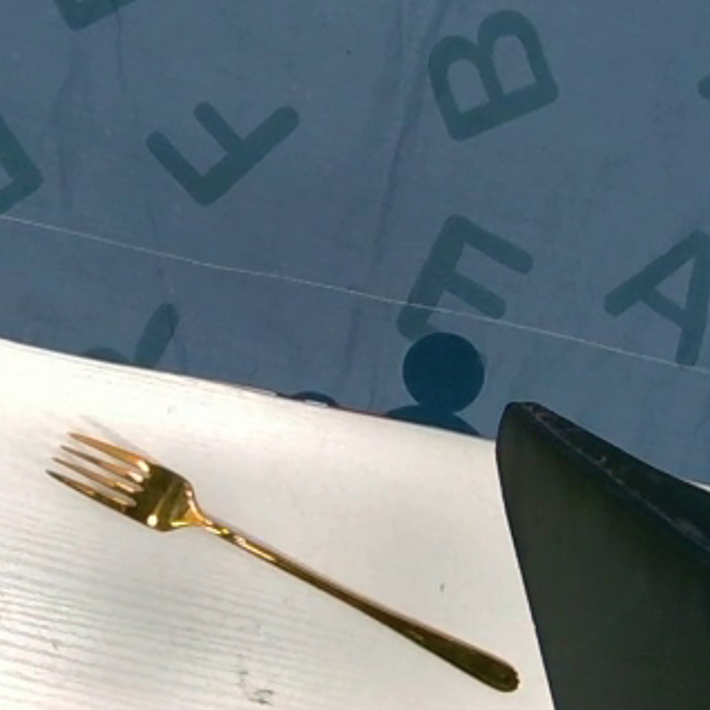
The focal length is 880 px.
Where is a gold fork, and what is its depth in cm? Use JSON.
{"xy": [106, 472], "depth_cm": 34.7}
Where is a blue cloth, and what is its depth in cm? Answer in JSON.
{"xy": [407, 92], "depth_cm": 37.3}
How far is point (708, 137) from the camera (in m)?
0.39
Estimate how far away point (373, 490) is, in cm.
36.0
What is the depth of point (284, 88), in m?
0.37
